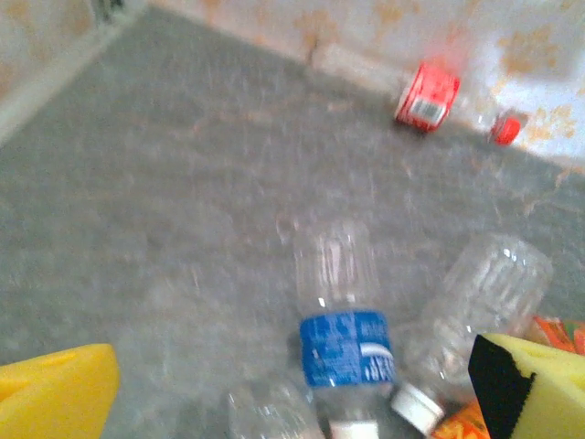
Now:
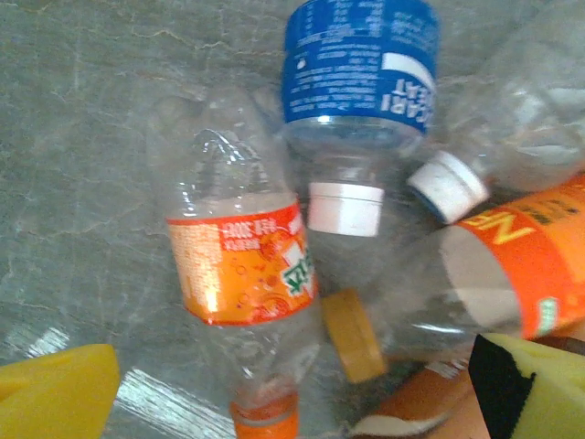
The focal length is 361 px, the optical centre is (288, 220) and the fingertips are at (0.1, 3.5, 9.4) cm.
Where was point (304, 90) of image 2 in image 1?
[320, 368]
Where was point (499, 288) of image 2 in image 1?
out of view
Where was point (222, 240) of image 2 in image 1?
out of view
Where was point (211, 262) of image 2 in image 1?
out of view
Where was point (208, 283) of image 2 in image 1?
out of view
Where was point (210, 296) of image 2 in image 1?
out of view
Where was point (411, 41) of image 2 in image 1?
[373, 333]
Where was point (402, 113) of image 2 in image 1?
[378, 376]
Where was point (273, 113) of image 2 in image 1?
[302, 383]
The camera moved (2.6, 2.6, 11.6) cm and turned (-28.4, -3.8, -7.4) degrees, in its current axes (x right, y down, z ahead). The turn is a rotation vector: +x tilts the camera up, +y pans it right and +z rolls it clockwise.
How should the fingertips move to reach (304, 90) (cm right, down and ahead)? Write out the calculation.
Same point in image 1: (320, 368)
Lens distortion: small
Corrected for the turn = (320, 368) rotated by (28.4, 3.8, 7.4) degrees = (335, 186)
Disparity in y = 186 - 90 = 96 px
Pixels from centre = 186 - 220 = -34 px
Depth = (focal length * move down - pixels from centre * move ahead) / disparity = (361 * 2.6 - (-34) * 11.6) / 96 = (938.6 - (-394.4)) / 96 = 1333 / 96 = 13.9 cm
Right of the camera = (x - centre x) * depth / focal length = (304 - 288) * 13.9 / 361 = 0.6 cm
Down from the camera = (y - centre y) * depth / focal length = (90 - 220) * 13.9 / 361 = -5.0 cm
From the fingertips = (right, down, depth) - fingertips = (0.6, -5.0, 13.9) - (0.1, 3.5, 9.4) = (0.5, -8.5, 4.5) cm
Between the fingers? no
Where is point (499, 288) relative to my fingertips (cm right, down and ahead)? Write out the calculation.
Same point in image 1: out of view, so can't triangulate
Depth by eye ~ 14.1 cm
Right of the camera ~ 8.4 cm
Down from the camera ~ 2.7 cm
From the fingertips = (right, down, depth) - fingertips = (8.4, 2.7, 14.1) - (0.1, 3.5, 9.4) = (8.3, -0.8, 4.7) cm
Between the fingers? no
